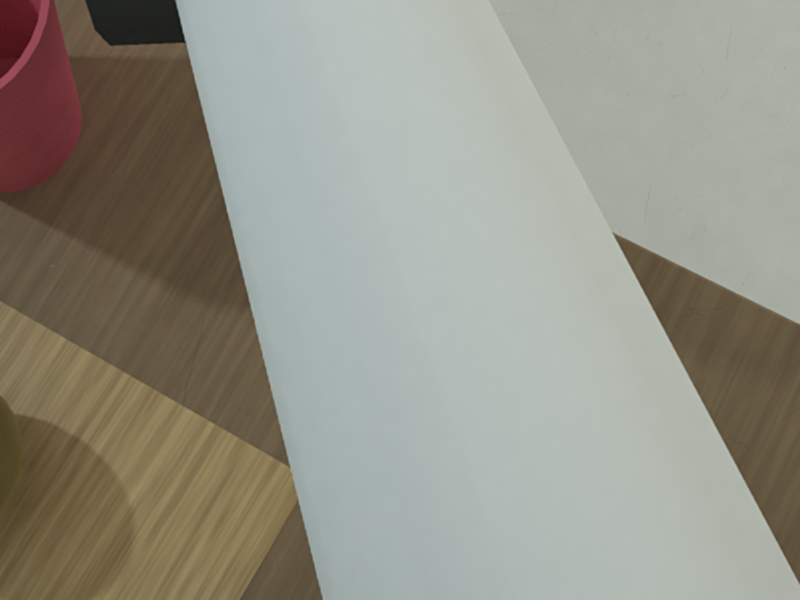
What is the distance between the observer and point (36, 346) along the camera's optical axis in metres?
0.59

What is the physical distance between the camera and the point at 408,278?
10.24 inches

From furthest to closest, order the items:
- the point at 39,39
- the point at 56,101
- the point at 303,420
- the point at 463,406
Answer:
the point at 56,101 → the point at 39,39 → the point at 303,420 → the point at 463,406

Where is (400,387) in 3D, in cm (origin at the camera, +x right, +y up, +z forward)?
(0.0, -1.5, 24.7)

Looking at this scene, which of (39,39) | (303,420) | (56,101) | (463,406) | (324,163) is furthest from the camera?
(56,101)

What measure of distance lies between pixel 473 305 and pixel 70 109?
37.1 cm

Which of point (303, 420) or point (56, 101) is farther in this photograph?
point (56, 101)

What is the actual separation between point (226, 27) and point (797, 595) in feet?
0.64

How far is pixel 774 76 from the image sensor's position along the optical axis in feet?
4.96

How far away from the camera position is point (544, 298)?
0.25 meters

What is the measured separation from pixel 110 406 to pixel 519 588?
395 mm

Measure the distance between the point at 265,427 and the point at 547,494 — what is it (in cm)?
36.7

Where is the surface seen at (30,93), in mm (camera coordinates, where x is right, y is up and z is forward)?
(-137, 76, 523)

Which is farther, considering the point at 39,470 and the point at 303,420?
the point at 39,470

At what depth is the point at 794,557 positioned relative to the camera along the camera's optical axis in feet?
1.85

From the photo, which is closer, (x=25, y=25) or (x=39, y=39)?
(x=39, y=39)

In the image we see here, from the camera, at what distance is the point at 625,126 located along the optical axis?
1.50 m

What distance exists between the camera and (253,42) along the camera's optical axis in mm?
330

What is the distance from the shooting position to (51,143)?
22.81 inches

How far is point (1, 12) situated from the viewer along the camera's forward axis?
0.59m

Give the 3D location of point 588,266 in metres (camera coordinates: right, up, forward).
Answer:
(0.035, 0.006, 0.265)

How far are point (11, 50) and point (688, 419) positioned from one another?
17.62 inches

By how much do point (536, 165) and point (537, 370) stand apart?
61mm
